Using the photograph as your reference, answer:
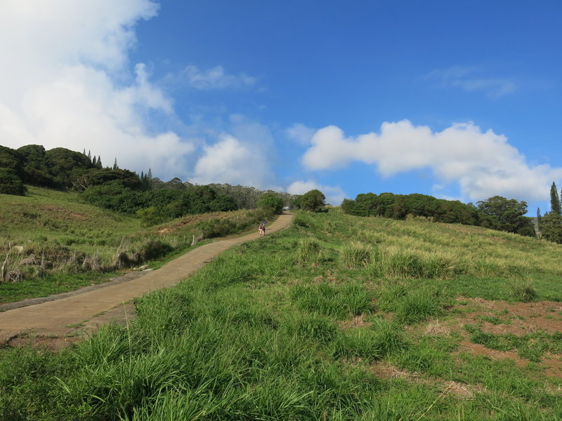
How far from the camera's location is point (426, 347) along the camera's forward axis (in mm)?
5480

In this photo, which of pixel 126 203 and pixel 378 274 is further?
pixel 126 203

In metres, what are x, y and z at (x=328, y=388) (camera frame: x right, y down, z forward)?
(0.59, 2.20, 3.90)

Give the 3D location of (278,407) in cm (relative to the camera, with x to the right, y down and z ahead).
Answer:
(-2, 192, 307)

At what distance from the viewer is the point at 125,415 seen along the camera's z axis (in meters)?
2.61

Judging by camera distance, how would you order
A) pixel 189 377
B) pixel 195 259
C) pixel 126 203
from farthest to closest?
pixel 126 203 > pixel 195 259 > pixel 189 377

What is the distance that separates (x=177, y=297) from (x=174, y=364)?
12.2 ft

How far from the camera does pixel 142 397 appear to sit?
114 inches

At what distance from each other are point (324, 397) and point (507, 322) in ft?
16.9

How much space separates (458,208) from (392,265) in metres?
64.5

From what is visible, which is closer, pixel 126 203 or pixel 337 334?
pixel 337 334

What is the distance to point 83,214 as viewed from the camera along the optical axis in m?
42.4

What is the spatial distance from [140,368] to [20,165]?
73.0 metres

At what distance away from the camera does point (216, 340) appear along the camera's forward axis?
465 centimetres

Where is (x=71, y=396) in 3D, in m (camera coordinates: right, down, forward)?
(-1.87, 1.66, 2.80)

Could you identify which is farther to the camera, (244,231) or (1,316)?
(244,231)

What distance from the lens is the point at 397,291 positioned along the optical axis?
805 cm

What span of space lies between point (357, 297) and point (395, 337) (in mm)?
1844

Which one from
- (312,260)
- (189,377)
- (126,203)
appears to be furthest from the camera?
(126,203)

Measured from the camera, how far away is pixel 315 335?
5777 millimetres

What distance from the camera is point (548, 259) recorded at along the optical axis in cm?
2467

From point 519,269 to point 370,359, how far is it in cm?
1426

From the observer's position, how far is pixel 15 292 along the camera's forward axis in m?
8.77
